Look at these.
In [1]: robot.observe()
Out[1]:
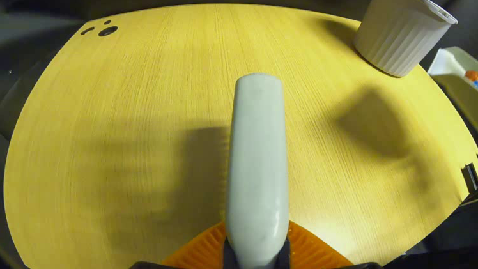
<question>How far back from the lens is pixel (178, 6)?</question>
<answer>Approximately 18.2 inches</answer>
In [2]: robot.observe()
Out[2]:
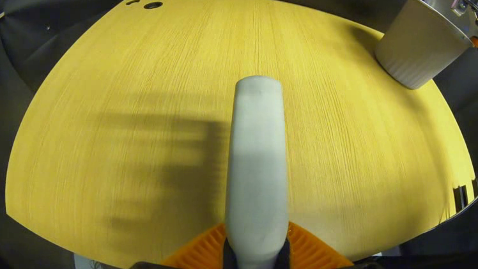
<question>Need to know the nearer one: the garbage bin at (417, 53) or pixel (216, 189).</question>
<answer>Pixel (216, 189)</answer>
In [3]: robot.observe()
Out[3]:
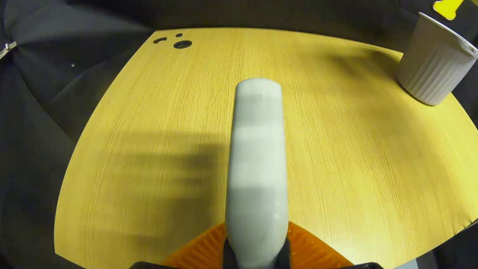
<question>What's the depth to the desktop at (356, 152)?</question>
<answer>Approximately 12.1 inches</answer>
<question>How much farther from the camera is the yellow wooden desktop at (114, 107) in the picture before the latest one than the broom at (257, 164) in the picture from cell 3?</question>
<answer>5.8 inches</answer>
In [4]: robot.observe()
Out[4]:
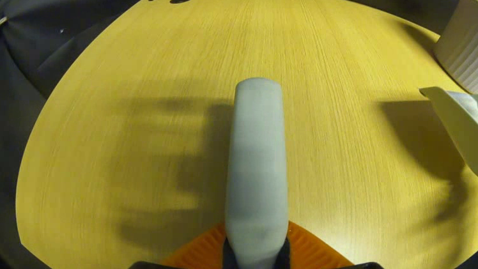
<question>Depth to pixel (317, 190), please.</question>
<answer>Approximately 6.7 inches</answer>
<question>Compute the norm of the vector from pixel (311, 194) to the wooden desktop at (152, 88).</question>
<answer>Approximately 8.8 inches</answer>
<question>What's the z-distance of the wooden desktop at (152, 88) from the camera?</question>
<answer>Approximately 9.1 inches</answer>
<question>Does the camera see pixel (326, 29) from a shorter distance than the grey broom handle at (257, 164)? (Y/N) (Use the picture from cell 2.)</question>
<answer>N</answer>
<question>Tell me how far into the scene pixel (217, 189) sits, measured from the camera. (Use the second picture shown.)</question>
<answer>Approximately 9.0 inches</answer>
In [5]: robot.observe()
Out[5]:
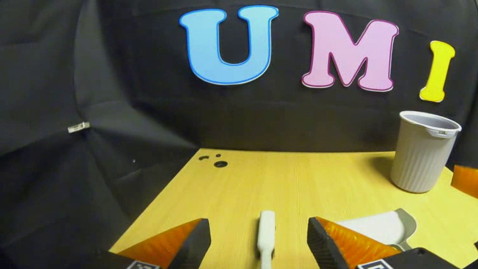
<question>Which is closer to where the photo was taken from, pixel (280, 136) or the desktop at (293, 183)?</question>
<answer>The desktop at (293, 183)</answer>
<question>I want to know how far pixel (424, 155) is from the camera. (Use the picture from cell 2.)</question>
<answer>Approximately 11.6 inches</answer>
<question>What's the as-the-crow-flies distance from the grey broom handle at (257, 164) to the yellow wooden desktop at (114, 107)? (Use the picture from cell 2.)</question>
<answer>Approximately 10.1 inches</answer>
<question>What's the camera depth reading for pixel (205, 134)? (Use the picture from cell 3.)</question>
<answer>Approximately 12.9 inches</answer>
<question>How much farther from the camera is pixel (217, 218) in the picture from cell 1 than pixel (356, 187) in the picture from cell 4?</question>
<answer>1.1 inches</answer>
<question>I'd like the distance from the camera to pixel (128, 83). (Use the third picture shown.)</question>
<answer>Approximately 16.3 inches</answer>
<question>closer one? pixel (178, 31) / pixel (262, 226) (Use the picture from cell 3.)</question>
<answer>Pixel (262, 226)</answer>
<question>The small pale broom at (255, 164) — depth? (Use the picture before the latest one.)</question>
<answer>Approximately 4.5 inches</answer>
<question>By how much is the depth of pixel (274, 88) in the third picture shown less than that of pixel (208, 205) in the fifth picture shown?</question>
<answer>13.2 inches</answer>
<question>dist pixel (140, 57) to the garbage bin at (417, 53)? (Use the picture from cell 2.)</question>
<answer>Approximately 22.7 inches</answer>
